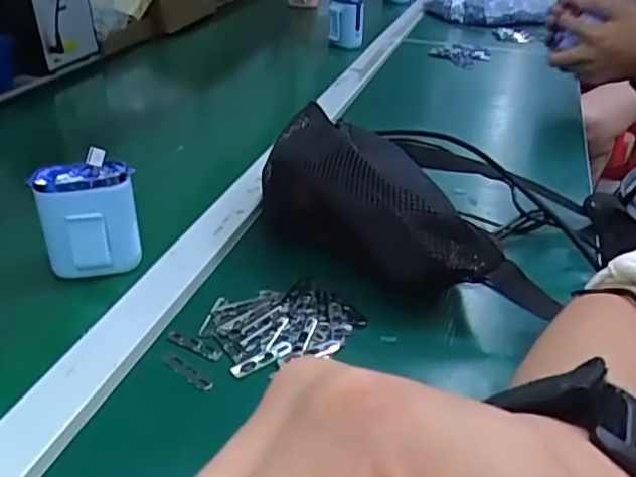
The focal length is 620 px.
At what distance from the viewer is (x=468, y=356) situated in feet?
1.398

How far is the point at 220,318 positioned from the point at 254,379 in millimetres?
64

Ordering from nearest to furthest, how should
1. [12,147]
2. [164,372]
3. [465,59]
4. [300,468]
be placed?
[300,468], [164,372], [12,147], [465,59]

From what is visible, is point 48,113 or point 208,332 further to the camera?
point 48,113

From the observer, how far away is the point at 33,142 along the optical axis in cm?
89.4

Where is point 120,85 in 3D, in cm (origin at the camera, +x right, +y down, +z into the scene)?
(-36.6, -28.4, 116.1)

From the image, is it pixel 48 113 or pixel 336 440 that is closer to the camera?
pixel 336 440

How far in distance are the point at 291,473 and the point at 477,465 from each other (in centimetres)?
3.5

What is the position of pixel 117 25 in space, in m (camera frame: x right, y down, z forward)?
(-0.337, -0.358, 1.054)

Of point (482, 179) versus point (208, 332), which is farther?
point (482, 179)

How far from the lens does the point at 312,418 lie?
116mm

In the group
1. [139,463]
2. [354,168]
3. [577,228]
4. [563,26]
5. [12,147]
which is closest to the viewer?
[139,463]

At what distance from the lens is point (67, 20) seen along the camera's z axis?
0.915 m

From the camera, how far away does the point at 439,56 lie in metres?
1.041

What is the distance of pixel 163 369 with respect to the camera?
397mm

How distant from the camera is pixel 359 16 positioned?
1.066m

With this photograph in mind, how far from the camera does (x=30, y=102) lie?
0.885 metres

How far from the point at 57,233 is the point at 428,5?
1.021 m

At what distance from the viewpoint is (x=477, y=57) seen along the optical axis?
39.76 inches

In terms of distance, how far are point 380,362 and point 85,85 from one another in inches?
31.94

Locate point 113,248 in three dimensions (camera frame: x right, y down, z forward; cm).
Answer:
(-15.6, 0.7, 47.7)

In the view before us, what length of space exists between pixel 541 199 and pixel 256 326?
27.8 cm

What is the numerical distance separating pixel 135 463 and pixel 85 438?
0.112 ft
